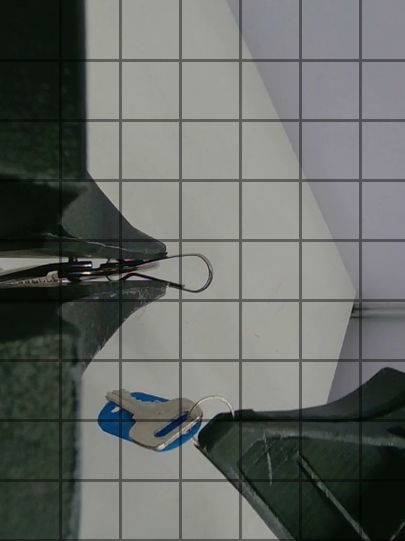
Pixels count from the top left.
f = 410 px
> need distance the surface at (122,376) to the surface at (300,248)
Roughly 18.3 inches
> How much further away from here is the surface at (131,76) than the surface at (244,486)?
Roughly 12.8 inches
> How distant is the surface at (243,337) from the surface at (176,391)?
Roughly 6.0 inches
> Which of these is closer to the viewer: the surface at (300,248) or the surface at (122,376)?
The surface at (122,376)
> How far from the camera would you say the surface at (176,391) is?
Roughly 19.0 inches
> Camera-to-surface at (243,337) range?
Roughly 23.5 inches
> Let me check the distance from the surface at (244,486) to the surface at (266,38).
Roughly 27.2 inches
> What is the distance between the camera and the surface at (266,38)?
Roughly 25.8 inches
